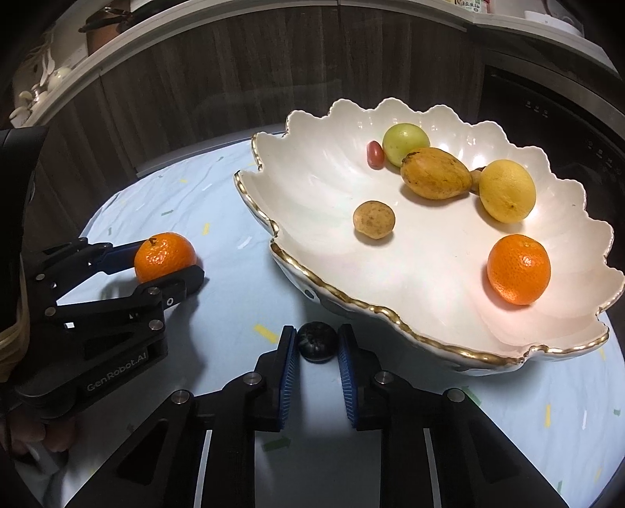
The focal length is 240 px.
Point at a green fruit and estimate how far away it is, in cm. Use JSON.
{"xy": [402, 138], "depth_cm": 19.1}
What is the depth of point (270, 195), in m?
0.13
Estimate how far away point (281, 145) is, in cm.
16.7
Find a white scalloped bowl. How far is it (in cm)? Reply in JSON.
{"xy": [422, 279], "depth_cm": 13.8}
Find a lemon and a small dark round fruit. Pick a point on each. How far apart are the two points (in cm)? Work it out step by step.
Lemon: at (506, 187), depth ≈ 13.4 cm
Small dark round fruit: at (317, 339), depth ≈ 11.4 cm
Offset across the image ≈ 17.6 cm
Depth offset = 13.4 − 11.4 = 2.0 cm
Distance = √(offset across the image² + depth offset²) = √(17.6² + 2.0²) = 17.7 cm
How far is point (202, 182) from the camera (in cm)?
24.9
